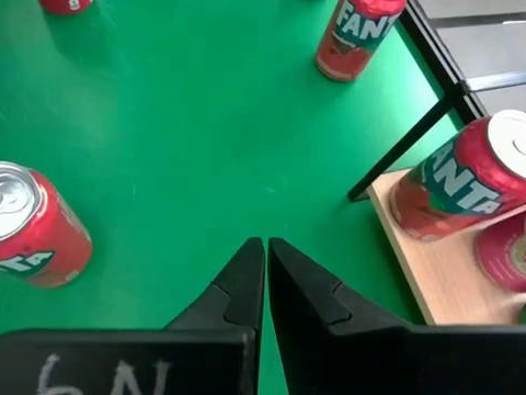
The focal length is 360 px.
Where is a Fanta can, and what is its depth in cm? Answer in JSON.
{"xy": [482, 170], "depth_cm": 23.1}
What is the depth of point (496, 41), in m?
1.733
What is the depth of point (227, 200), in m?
0.367
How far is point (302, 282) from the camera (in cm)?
7.4
